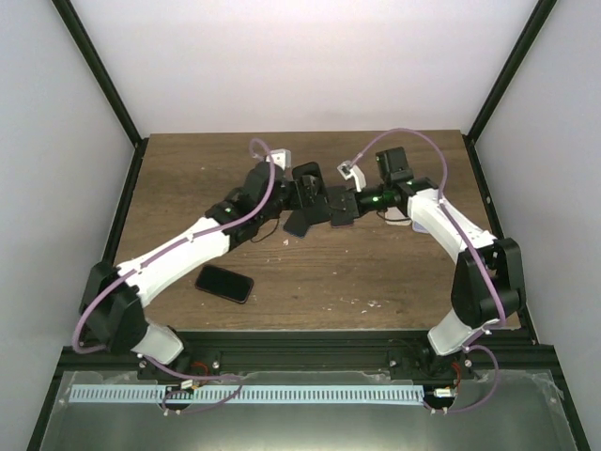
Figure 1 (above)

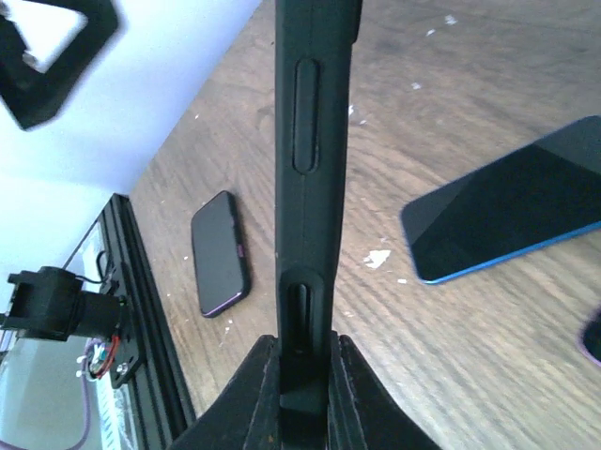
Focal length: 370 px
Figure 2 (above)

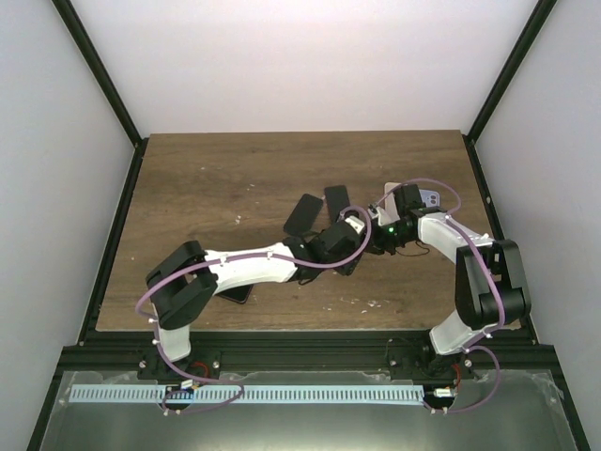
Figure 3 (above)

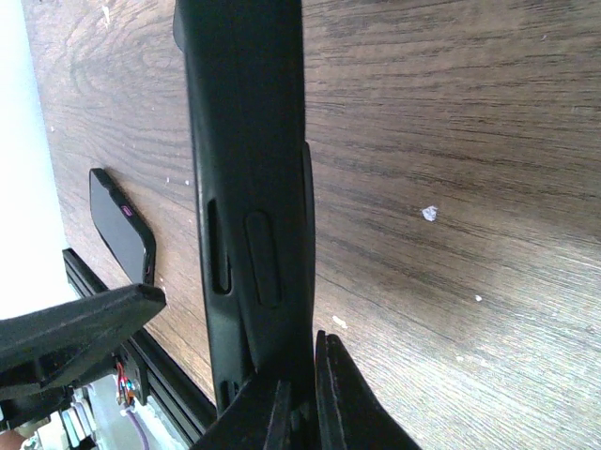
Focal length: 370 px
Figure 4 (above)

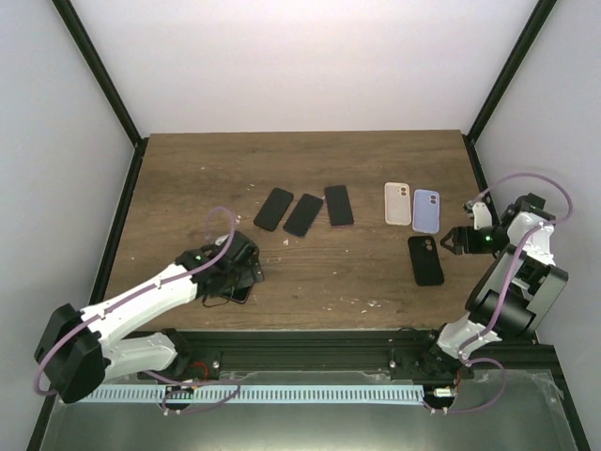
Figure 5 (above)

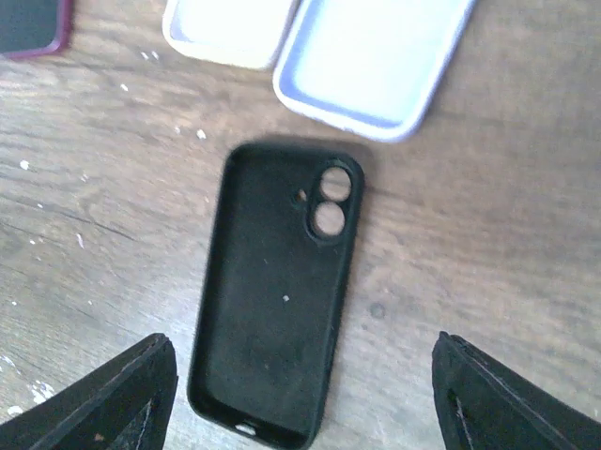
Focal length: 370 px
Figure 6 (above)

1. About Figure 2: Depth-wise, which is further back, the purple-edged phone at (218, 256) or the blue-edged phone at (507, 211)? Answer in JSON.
{"answer": "purple-edged phone"}
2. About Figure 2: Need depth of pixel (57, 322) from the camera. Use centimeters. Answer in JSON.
{"answer_cm": 43.2}
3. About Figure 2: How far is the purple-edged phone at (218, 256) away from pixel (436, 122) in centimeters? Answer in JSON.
{"answer_cm": 27.3}
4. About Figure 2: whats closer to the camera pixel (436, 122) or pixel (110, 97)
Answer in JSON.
{"answer": "pixel (436, 122)"}
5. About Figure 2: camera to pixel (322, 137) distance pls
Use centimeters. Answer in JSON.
{"answer_cm": 6.1}
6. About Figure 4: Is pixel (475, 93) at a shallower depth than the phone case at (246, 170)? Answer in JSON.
{"answer": false}
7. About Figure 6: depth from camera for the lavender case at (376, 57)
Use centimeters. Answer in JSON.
{"answer_cm": 17.5}
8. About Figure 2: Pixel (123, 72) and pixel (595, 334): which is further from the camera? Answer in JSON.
{"answer": "pixel (123, 72)"}
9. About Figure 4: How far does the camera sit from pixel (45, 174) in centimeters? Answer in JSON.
{"answer_cm": 66.7}
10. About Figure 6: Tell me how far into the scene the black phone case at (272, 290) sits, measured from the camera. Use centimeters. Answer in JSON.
{"answer_cm": 19.3}
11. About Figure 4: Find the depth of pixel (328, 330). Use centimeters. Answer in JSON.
{"answer_cm": 19.3}
